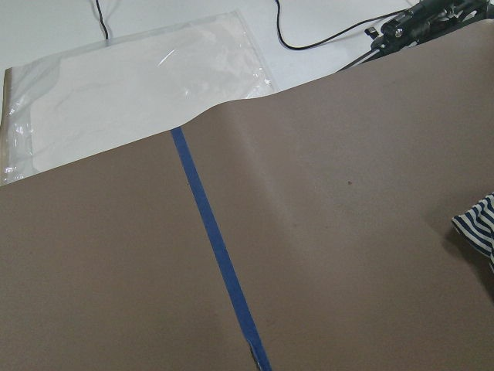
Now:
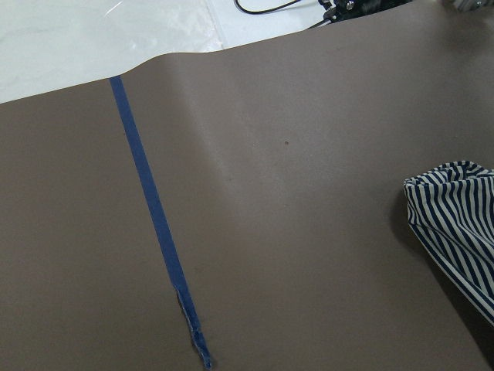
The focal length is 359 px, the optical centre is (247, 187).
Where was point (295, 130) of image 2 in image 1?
[357, 169]
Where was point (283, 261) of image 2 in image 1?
[358, 310]
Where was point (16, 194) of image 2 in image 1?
[91, 248]
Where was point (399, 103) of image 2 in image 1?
[466, 133]
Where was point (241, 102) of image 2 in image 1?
[300, 144]
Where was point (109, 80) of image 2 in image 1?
[170, 132]
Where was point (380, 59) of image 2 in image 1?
[440, 88]
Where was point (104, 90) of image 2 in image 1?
[166, 142]
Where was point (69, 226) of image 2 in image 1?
[142, 279]
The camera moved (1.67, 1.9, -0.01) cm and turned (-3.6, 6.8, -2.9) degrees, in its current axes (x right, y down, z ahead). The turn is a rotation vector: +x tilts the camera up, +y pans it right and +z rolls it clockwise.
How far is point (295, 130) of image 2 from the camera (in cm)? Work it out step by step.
Match in image 1: (357, 169)
Lens distortion: small
Without the rotation = (357, 169) rotated by (3.6, -6.8, 2.9) degrees = (314, 152)
Disparity in y = 152 − 130 = 22 px
Pixels from centre = 152 − 187 = -35 px
Depth = (focal length × move down − pixels from centre × move ahead) ÷ disparity = (359 × 1.9 − (-35) × (-0.01)) ÷ 22 = (682.1 − 0.35) ÷ 22 = 681.75 ÷ 22 = 31.0 cm
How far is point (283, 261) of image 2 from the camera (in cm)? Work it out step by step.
Match in image 1: (358, 310)
Lens distortion: small
Without the rotation = (358, 310) rotated by (3.6, -6.8, 2.9) degrees = (306, 286)
Disparity in y = 286 − 261 = 25 px
Pixels from centre = 286 − 187 = 99 px
Depth = (focal length × move down − pixels from centre × move ahead) ÷ disparity = (359 × 1.9 − 99 × (-0.01)) ÷ 25 = (682.1 − (-0.99)) ÷ 25 = 683.09 ÷ 25 = 27.3 cm
